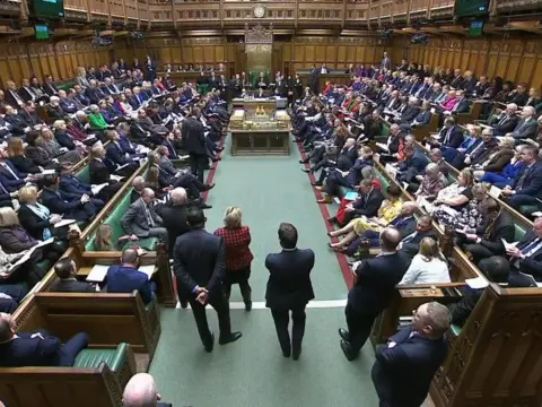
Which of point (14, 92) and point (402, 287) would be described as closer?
point (402, 287)

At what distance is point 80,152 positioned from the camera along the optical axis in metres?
6.51

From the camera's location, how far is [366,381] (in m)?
3.21

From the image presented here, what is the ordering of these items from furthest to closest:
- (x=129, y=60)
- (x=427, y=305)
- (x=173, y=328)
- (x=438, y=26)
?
(x=129, y=60), (x=438, y=26), (x=173, y=328), (x=427, y=305)

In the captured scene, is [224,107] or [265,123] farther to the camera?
[224,107]

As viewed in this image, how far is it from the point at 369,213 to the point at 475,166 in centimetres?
238

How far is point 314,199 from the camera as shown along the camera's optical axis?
7011mm

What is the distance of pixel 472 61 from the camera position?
12.7 m

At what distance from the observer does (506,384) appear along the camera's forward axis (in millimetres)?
2640

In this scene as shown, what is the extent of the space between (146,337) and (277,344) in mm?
1225

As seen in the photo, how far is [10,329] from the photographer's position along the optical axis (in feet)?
7.20

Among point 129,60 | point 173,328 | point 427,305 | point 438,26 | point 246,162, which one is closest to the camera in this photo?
point 427,305

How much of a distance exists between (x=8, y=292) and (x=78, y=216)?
1.64m

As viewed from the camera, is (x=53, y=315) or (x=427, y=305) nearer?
(x=427, y=305)

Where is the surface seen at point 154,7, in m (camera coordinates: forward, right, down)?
(17.57, -5.59, -9.34)

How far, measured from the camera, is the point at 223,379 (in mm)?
3217

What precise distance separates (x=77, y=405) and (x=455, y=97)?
10560mm

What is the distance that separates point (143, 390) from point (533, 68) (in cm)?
1203

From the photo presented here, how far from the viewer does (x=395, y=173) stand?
6281 mm

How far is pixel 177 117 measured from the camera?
10.8m

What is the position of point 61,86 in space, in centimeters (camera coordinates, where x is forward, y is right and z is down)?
(1216, -697, -388)

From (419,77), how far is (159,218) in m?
12.7

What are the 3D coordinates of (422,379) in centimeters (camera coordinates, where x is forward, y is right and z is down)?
(219, 88, 102)
